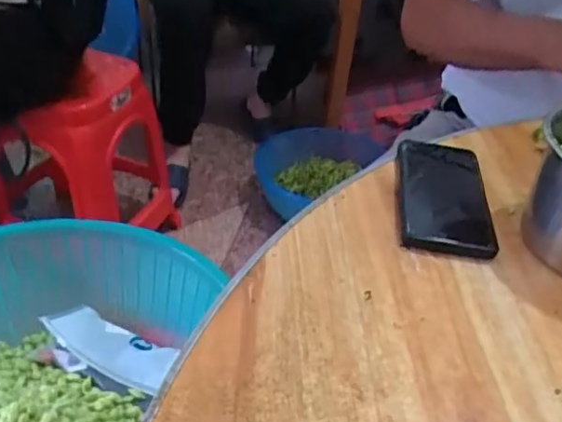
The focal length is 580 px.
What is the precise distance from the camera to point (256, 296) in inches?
15.78

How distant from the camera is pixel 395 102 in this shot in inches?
75.53

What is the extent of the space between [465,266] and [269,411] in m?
0.202

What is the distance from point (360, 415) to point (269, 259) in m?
0.145

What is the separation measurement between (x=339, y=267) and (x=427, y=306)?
0.071 m

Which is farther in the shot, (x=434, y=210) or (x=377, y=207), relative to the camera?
(x=434, y=210)

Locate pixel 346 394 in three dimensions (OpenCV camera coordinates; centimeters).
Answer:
(4.0, 11.2, 33.7)

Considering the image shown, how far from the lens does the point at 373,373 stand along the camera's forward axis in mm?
352

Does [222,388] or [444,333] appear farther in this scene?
[444,333]

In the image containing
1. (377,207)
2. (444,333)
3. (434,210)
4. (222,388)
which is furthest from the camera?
(434,210)

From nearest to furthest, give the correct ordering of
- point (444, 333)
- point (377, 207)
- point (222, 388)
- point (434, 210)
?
point (222, 388) < point (444, 333) < point (377, 207) < point (434, 210)

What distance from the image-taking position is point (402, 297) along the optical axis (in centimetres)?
41.0

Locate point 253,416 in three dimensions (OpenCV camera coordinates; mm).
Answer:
(-16, 120, 321)

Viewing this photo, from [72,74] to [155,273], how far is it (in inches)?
27.55

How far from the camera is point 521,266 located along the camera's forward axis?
451mm

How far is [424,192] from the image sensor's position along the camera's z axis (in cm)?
94.4

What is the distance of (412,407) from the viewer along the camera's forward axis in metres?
0.335

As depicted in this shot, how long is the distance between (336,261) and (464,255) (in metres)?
0.103

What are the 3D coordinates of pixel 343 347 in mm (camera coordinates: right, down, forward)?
(41, 90, 368)

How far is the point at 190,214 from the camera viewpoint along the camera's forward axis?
1675 millimetres

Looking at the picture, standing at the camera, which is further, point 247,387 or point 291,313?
point 291,313

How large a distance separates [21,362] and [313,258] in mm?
405

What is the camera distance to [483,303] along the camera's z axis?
414 millimetres
